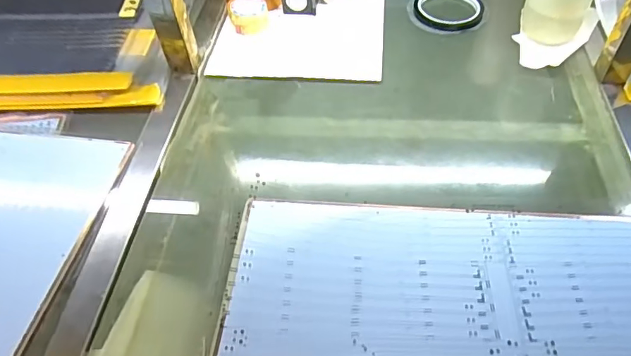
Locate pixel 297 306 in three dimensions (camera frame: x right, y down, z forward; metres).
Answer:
(-0.013, 0.100, 0.363)

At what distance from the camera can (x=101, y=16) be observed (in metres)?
0.658

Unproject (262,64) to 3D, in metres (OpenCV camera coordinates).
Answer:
(-0.063, -0.138, 0.577)

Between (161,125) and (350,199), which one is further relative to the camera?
(161,125)

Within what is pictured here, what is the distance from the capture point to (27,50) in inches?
24.27

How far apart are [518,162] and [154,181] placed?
363mm

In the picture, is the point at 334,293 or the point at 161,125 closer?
the point at 334,293

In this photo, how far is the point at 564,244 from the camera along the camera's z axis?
0.391 metres

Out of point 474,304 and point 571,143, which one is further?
point 571,143

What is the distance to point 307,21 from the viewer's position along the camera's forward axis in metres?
0.630

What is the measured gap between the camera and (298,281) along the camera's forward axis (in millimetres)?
372

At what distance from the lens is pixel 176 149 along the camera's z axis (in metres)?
0.496

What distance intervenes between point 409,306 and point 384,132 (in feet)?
0.666

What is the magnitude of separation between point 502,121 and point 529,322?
0.764 feet

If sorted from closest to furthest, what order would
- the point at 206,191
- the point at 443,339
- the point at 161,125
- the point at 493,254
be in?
the point at 443,339 → the point at 493,254 → the point at 206,191 → the point at 161,125

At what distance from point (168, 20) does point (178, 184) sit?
18.1 cm

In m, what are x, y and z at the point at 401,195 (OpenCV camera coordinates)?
(0.081, 0.016, 0.429)

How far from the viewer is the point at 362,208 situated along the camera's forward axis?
0.418 metres

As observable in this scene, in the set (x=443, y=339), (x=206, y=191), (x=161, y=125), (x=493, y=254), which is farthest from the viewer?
(x=161, y=125)

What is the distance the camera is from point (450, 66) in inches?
21.75

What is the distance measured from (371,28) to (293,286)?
1.258ft

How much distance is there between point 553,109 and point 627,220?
15.3 cm

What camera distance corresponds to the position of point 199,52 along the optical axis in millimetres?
588
